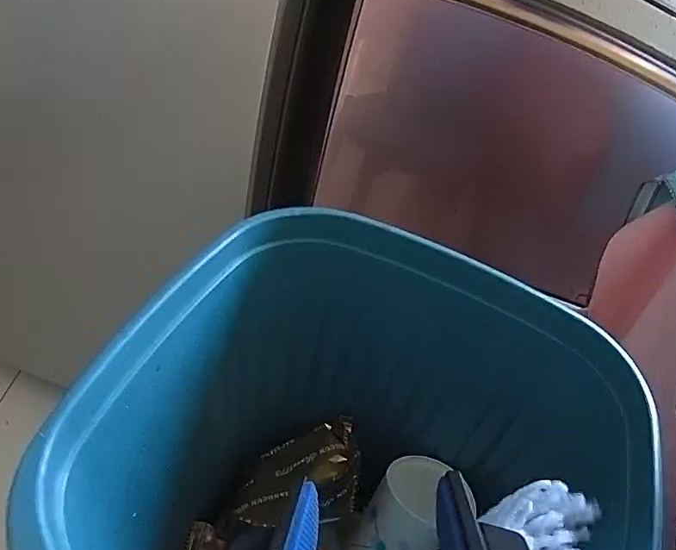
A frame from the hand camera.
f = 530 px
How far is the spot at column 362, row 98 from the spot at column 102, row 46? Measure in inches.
The distance is about 10.6 in.
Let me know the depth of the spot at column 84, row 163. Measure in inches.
I'd estimate 20.9 in.
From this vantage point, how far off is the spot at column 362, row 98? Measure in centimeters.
I'd estimate 53.4 cm.
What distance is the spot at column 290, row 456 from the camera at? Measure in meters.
Maybe 0.281 m.
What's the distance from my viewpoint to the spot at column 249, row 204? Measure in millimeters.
About 536 mm from the camera.
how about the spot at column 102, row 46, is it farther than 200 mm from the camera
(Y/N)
Y
